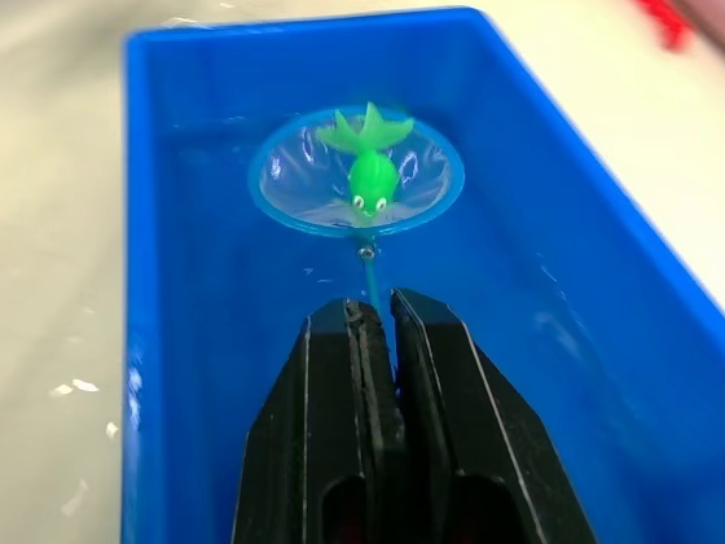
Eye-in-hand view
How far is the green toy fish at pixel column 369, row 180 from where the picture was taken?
roughly 0.182 m
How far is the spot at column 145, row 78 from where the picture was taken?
roughly 0.233 m
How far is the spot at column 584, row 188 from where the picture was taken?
roughly 0.228 m
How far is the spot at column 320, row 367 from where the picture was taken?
roughly 0.068 m
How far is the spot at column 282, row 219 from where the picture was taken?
roughly 0.172 m
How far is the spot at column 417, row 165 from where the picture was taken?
roughly 0.191 m
